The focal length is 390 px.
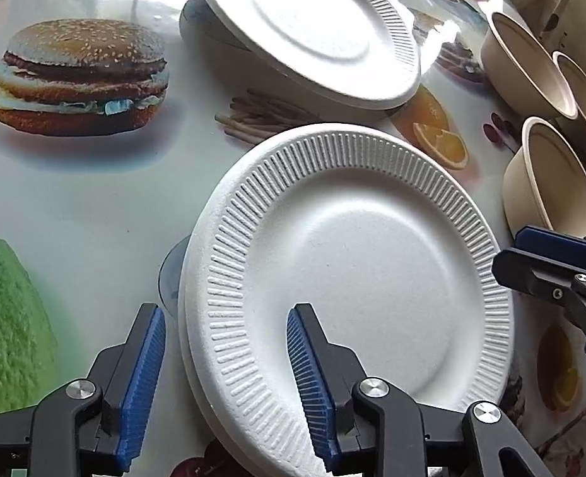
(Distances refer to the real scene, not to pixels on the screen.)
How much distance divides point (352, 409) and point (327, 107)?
6.86 inches

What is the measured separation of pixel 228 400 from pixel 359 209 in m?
0.12

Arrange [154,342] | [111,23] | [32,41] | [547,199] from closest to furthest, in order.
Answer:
[154,342], [32,41], [111,23], [547,199]

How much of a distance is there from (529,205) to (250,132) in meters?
0.18

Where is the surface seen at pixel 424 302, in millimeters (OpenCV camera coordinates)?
(70, 34, 196)

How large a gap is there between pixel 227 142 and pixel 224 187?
38 millimetres

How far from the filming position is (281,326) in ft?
0.52

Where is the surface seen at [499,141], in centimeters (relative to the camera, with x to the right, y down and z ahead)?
(18.0, -7.7, 29.1)

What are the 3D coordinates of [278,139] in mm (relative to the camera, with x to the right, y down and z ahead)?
(-6, -45, 173)

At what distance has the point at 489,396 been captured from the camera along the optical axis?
17.0cm

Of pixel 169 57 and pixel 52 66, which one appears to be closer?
pixel 52 66

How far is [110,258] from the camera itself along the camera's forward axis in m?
0.14

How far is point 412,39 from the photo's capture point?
266 millimetres

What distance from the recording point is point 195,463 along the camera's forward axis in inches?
5.09

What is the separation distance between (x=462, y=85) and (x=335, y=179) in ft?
0.64

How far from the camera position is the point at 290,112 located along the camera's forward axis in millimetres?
201

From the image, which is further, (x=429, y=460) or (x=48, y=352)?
(x=48, y=352)

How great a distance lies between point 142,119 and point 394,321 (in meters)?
0.16

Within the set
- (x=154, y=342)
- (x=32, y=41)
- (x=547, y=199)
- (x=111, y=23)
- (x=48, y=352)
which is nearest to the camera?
(x=154, y=342)

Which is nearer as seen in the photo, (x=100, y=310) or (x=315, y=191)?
(x=100, y=310)

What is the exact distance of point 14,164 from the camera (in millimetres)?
134

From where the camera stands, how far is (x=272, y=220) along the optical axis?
0.17m

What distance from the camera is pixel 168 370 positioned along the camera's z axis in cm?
13.7
